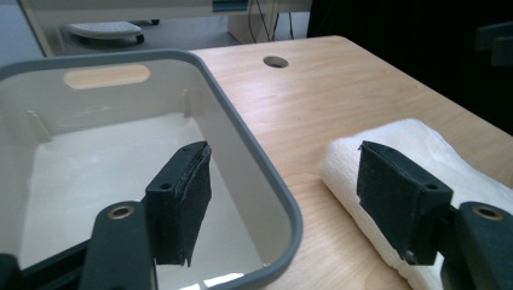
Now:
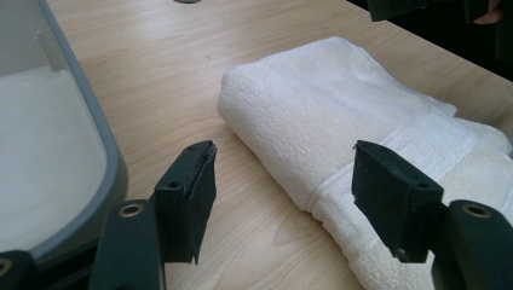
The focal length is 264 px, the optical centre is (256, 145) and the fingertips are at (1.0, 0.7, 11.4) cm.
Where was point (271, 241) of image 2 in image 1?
[362, 287]
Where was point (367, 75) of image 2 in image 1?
[441, 156]
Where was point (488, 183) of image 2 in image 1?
out of view
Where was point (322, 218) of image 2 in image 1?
[409, 276]
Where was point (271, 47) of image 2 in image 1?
[350, 115]
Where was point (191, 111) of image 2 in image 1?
[290, 165]
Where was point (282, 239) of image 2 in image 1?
[372, 288]
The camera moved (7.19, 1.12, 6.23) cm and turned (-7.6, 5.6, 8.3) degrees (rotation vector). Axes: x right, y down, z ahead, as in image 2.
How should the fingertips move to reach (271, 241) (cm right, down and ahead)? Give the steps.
In image 1: (362, 287)
Lens distortion: small
Corrected for the turn = (362, 287) rotated by (7.6, -5.6, -8.3) degrees = (343, 228)
Shift in x = 343 - 271 = 72 px
Pixels from centre = 343 - 256 = 87 px
Depth = (focal length * move right - pixels from centre * move ahead) / shift = (264 * 7.19 - 87 * 6.23) / 72 = (1898.16 - 542.01) / 72 = 1356.15 / 72 = 18.8 cm
Right of the camera = (x - centre x) * depth / focal length = (271 - 256) * 18.8 / 264 = 1.1 cm
Down from the camera = (y - centre y) * depth / focal length = (241 - 145) * 18.8 / 264 = 6.8 cm
From the fingertips = (right, down, depth) - fingertips = (1.1, 6.8, 18.8) - (1.0, 0.7, 11.4) = (0.1, 6.1, 7.4) cm
Between the fingers? no
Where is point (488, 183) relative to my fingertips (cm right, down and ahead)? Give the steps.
In image 1: out of view, so can't triangulate
Depth ~ 17.8 cm
Right of the camera ~ 15.8 cm
Down from the camera ~ 2.6 cm
From the fingertips = (right, down, depth) - fingertips = (15.8, 2.6, 17.8) - (1.0, 0.7, 11.4) = (14.8, 1.9, 6.4) cm
Between the fingers? no
